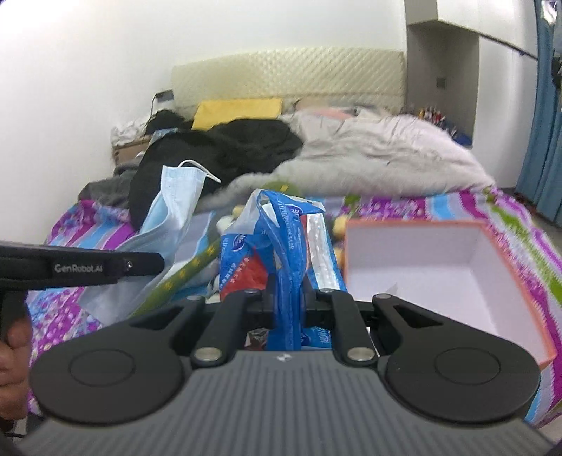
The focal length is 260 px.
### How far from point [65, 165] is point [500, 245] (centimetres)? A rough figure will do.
198

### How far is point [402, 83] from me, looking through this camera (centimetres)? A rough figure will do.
169

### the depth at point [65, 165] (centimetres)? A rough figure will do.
117

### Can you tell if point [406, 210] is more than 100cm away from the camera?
No

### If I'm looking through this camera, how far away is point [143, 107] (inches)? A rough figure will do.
74

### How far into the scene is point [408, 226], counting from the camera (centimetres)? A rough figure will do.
47

